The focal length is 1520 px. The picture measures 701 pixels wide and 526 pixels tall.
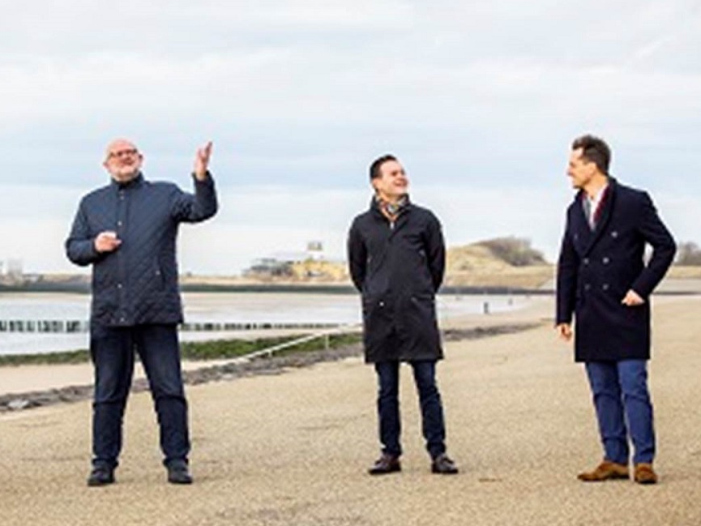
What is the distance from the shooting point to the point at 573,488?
842 centimetres

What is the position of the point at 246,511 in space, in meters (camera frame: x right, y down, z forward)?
(-0.52, 1.26, 7.67)

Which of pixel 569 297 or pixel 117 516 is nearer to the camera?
pixel 117 516

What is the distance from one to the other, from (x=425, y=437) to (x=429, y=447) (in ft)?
0.24

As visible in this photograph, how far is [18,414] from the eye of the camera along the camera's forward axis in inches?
616

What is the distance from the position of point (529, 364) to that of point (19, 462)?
11.8m

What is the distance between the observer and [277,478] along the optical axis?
29.9 ft

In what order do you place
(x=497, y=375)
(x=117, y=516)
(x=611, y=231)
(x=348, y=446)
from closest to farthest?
(x=117, y=516), (x=611, y=231), (x=348, y=446), (x=497, y=375)

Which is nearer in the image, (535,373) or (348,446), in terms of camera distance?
(348,446)

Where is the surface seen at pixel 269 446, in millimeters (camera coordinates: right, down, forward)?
(-598, 1352, 11219)

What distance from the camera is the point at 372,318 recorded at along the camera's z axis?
9.46 m

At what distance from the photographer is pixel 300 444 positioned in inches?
444

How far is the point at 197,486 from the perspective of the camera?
875 cm

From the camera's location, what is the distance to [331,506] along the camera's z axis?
7790 millimetres

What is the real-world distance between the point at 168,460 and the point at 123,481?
333mm

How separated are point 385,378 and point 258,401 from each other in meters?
6.34

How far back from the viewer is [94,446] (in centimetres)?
898

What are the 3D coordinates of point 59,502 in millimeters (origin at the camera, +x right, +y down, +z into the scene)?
(-1557, 1287, 8065)

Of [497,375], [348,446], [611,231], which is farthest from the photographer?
[497,375]

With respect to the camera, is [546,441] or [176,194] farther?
[546,441]

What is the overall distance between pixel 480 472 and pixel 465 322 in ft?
152

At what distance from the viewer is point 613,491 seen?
325 inches

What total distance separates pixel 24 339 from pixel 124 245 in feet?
205
